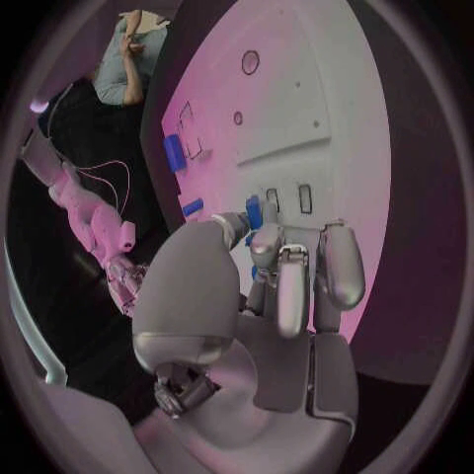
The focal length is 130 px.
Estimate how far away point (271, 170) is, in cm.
13.3
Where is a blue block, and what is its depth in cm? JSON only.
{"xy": [175, 155], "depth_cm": 21.9}
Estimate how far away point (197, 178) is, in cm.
23.3
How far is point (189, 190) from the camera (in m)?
0.270
